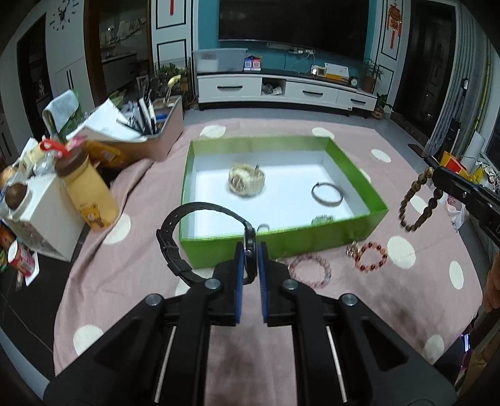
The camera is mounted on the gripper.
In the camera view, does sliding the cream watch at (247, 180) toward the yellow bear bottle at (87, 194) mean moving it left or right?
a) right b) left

b)

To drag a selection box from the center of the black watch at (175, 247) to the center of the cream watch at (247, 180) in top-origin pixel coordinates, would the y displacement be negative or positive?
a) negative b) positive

a)

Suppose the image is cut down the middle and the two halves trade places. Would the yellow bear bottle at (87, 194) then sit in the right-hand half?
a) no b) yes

b)

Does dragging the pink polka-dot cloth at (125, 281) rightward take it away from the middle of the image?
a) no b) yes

a)

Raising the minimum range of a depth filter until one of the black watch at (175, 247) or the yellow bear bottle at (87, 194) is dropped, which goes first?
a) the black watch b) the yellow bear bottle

a)

